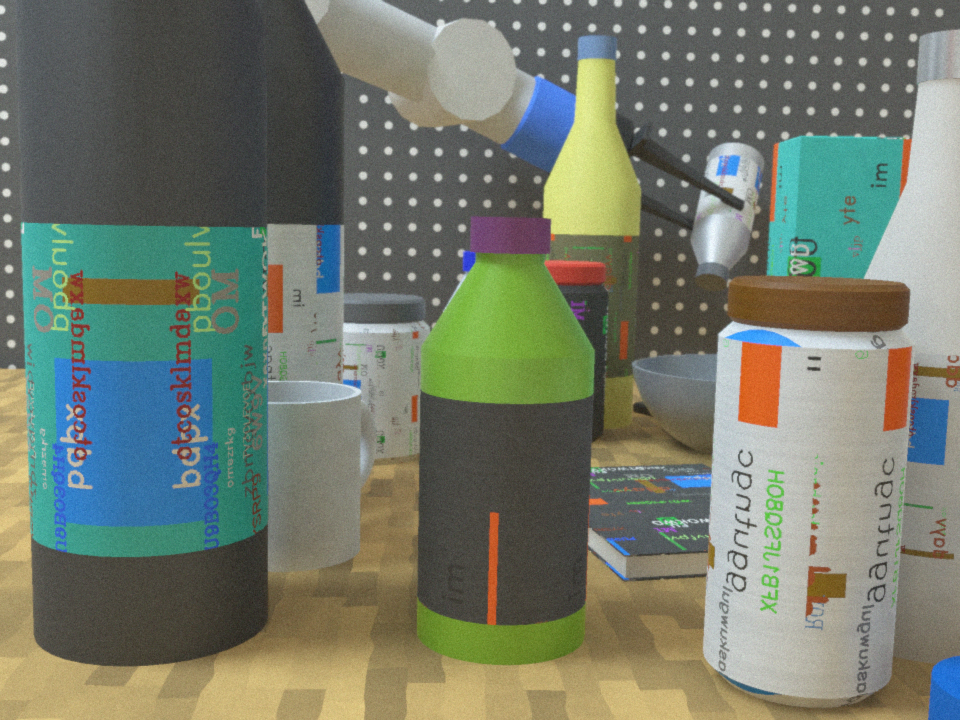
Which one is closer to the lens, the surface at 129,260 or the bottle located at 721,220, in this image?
The surface at 129,260.
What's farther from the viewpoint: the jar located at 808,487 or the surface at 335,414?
The surface at 335,414.
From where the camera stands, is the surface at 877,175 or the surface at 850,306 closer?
The surface at 850,306.
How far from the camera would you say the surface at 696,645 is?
42.3 centimeters.
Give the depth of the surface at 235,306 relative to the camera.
39.7 centimeters.
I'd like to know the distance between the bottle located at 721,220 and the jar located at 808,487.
71.4 centimeters.
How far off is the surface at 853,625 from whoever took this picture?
36.2 centimeters.
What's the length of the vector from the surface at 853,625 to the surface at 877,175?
33.7 centimeters.
